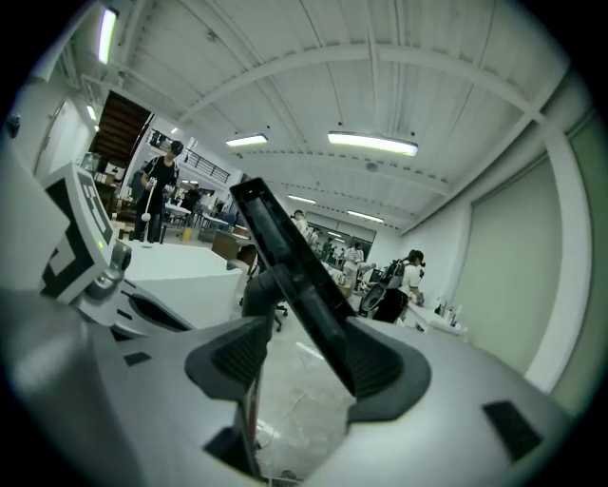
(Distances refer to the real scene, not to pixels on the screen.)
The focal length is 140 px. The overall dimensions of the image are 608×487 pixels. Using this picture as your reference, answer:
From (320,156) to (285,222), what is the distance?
10.669ft

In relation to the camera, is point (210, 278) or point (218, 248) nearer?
point (210, 278)

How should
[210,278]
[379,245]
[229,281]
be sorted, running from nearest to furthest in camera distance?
[210,278], [229,281], [379,245]

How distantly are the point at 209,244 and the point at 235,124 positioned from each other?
3.356m

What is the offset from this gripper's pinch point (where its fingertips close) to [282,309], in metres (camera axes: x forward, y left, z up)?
(1.766, 0.302, -0.835)

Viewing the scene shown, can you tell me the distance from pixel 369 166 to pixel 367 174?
939 mm

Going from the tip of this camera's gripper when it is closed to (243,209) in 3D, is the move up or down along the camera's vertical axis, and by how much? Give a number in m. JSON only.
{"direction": "up", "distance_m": 0.096}

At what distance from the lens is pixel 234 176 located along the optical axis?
518.5 cm

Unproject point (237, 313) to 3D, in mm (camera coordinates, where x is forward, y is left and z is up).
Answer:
(1514, 791, -805)

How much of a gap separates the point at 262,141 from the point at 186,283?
2.695 metres

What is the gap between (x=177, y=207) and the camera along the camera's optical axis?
9.683ft

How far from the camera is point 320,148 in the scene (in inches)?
101.36

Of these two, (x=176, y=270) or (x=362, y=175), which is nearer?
(x=176, y=270)

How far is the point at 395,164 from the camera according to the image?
214.8 centimetres

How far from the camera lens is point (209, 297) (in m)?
1.025

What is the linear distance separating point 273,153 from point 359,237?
3.620 meters

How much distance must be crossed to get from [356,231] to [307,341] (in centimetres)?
394.5

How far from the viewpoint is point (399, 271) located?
5.608ft

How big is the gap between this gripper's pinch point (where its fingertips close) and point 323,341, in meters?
0.042

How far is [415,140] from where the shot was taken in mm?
1450

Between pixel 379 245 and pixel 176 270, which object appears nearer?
pixel 176 270

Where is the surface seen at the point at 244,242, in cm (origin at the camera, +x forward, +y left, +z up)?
(241.4, 106.2, 5.4)

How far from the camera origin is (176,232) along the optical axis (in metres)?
3.328

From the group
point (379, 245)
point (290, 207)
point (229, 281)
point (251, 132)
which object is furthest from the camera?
point (290, 207)

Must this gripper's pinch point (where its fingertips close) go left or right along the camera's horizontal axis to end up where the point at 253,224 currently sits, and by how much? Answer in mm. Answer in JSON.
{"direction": "left", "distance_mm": 52}

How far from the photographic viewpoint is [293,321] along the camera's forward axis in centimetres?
181.3

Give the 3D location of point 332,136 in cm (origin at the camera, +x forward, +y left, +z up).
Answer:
(170.0, -38.7, 151.0)
